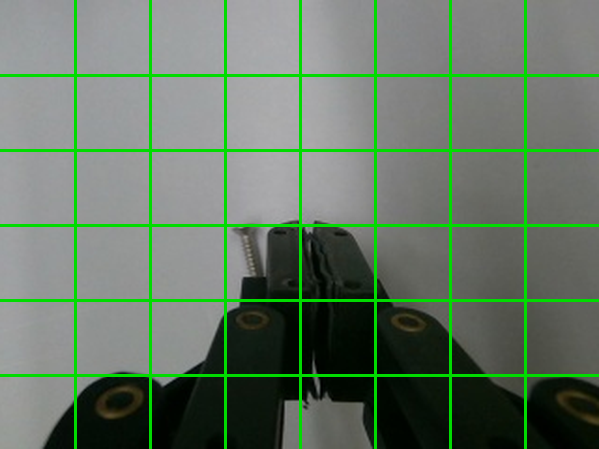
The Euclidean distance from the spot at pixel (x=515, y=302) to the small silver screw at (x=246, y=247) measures 7.5cm.
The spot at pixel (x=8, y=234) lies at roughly 12.5cm from the camera.
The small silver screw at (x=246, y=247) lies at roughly 12.0cm from the camera.
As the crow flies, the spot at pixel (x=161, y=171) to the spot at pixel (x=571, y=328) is 12.3cm.
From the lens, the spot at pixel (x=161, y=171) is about 12.7cm away.
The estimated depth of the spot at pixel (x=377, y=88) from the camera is 12.9cm.
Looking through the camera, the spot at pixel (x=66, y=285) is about 12.0cm away.
